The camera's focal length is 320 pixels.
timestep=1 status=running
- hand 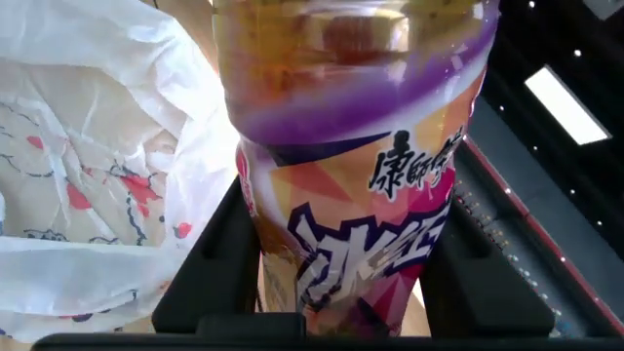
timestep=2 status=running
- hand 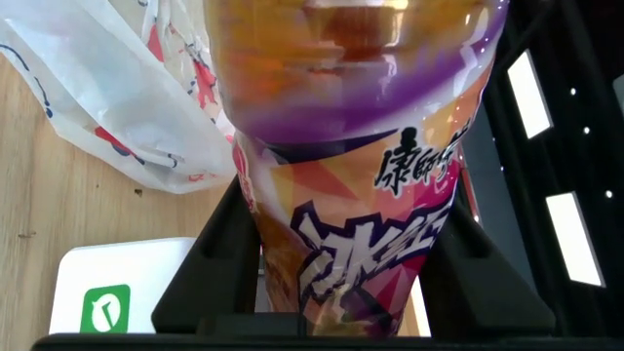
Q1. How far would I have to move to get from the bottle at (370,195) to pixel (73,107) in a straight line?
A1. around 13.1 centimetres

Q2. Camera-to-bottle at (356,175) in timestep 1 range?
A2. around 6.6 centimetres

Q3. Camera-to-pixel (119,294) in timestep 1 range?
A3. around 20.5 centimetres

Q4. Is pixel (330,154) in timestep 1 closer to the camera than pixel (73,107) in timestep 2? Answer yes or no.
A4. yes

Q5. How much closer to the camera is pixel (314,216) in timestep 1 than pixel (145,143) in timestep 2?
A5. 8.8 centimetres

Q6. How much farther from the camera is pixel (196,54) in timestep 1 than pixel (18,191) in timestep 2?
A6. 23.3 centimetres

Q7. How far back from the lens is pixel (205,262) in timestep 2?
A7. around 7.8 centimetres

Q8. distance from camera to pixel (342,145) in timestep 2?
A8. around 6.2 centimetres

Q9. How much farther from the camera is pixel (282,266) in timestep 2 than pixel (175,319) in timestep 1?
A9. 2.3 centimetres

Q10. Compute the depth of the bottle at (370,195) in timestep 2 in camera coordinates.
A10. around 6.8 centimetres

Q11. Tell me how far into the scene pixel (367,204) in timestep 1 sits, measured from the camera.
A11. around 7.0 centimetres

